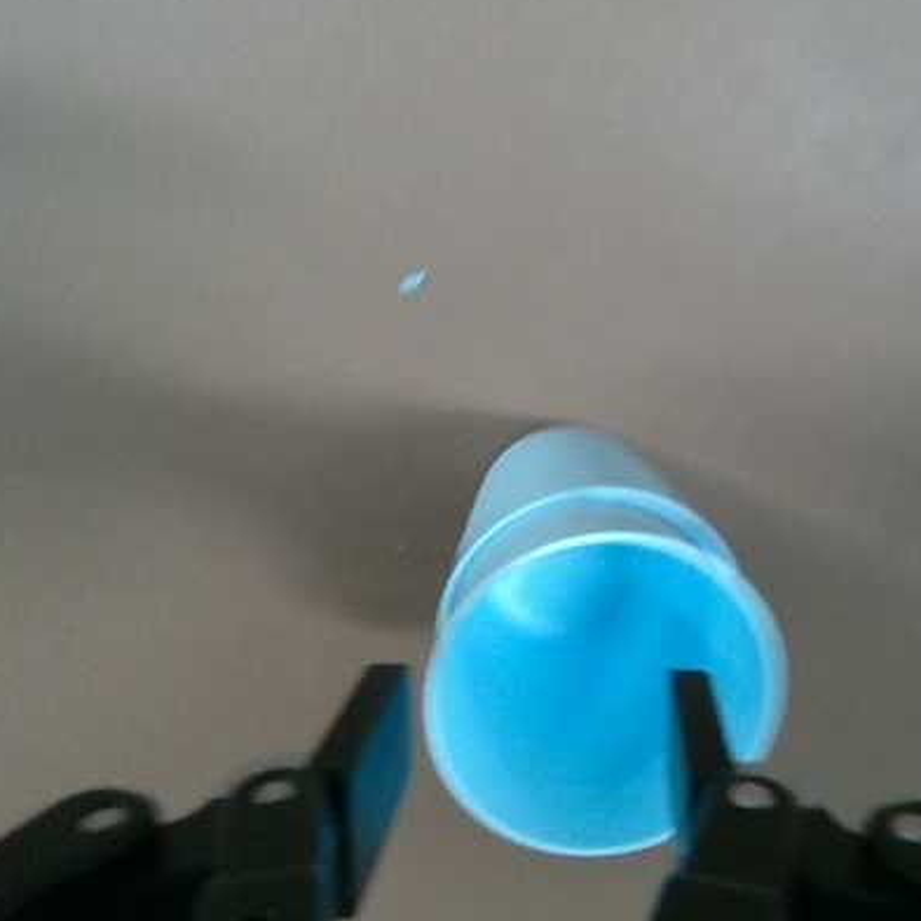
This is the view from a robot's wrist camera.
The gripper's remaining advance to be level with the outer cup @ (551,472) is 8.3 cm.
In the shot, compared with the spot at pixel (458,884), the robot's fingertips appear higher.
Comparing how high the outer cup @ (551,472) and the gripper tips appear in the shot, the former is higher.
